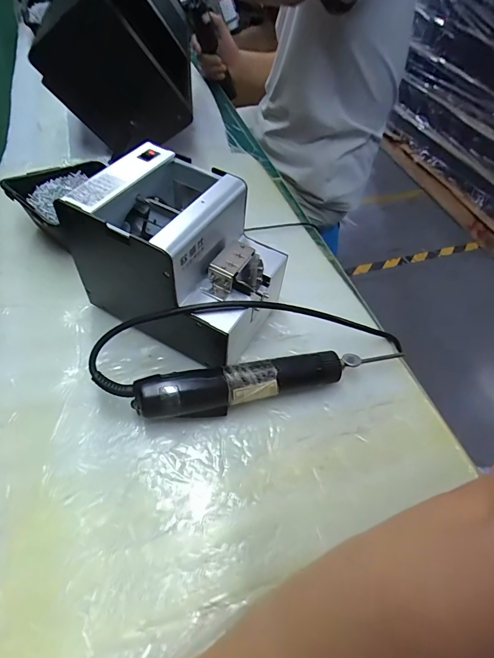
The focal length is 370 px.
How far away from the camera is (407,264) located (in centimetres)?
166.3

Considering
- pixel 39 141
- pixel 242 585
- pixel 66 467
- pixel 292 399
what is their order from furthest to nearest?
pixel 39 141, pixel 292 399, pixel 66 467, pixel 242 585

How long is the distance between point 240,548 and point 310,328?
234 millimetres

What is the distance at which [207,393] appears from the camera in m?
0.353

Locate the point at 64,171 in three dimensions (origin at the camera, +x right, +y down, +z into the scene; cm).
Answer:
(-25.2, -21.7, 51.6)

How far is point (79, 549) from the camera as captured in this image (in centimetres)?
28.7

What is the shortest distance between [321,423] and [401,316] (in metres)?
1.471

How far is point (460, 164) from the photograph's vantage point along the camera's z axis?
1791mm

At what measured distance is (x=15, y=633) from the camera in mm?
254

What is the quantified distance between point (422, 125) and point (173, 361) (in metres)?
2.164

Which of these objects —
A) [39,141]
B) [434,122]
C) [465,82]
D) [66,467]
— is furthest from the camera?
[434,122]

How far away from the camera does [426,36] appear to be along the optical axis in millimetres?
1751

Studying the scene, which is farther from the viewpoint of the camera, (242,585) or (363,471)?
(363,471)

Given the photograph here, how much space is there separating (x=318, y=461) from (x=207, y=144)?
596mm

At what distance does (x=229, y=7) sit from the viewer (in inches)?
48.49

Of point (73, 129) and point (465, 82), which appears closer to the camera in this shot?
point (73, 129)

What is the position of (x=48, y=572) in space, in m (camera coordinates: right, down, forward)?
(-0.146, 0.179, 0.275)

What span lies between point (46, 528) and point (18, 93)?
2.768ft

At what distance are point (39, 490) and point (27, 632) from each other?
93 mm

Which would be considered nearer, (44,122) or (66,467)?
(66,467)

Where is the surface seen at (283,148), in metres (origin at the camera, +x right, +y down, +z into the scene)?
(0.085, -0.416, 0.861)

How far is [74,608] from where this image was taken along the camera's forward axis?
266 millimetres

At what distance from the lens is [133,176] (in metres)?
0.342
